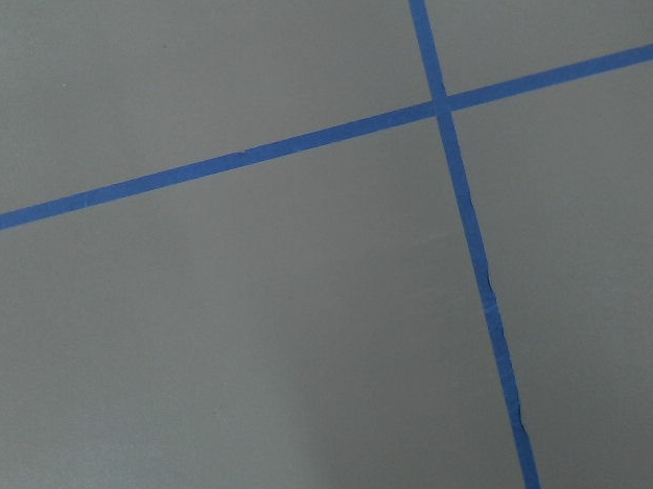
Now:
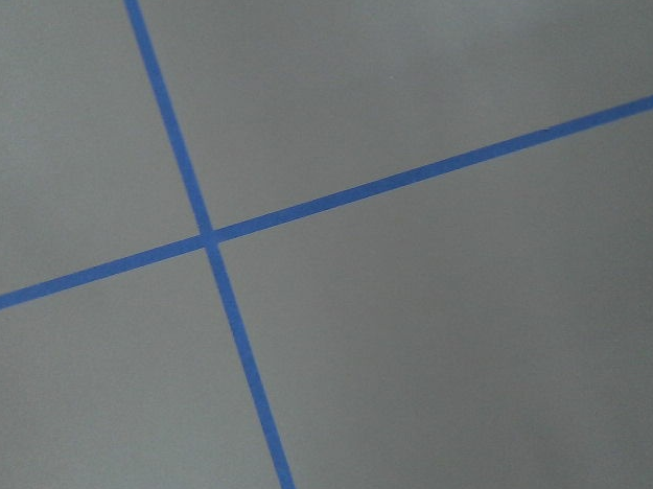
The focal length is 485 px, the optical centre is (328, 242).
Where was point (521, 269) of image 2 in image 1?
[212, 308]
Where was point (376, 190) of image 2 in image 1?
[50, 213]
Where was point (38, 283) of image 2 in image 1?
out of view
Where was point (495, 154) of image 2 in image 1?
[186, 177]
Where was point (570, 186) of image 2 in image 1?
[272, 218]
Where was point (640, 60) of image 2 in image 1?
[364, 72]
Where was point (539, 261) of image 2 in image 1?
[232, 301]
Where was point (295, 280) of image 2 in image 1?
out of view
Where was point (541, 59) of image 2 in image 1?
[244, 67]
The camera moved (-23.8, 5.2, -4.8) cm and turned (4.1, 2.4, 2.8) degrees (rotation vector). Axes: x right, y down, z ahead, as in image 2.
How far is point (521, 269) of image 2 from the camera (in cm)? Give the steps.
Same point in image 1: (212, 308)
Lens distortion: small
Corrected for the turn = (212, 308) rotated by (-4.1, -2.4, -2.8) degrees = (193, 351)
Disparity in x = 193 - 521 = -328 px
Pixels from centre = 193 - 328 = -135 px
Depth = (focal length · move right - pixels from centre · move ahead) / disparity = (485 · (-23.8) - (-135) · (-4.8)) / (-328) = (-11543 - 648) / (-328) = -12191 / (-328) = 37.2 cm
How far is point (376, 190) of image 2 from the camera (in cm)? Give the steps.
Same point in image 1: (50, 213)
Lens distortion: small
Corrected for the turn = (50, 213) rotated by (-4.1, -2.4, -2.8) degrees = (22, 262)
Disparity in x = 22 - 376 = -354 px
Pixels from centre = 22 - 328 = -306 px
Depth = (focal length · move right - pixels from centre · move ahead) / disparity = (485 · (-23.8) - (-306) · (-4.8)) / (-354) = (-11543 - 1468.8) / (-354) = -13011.8 / (-354) = 36.8 cm
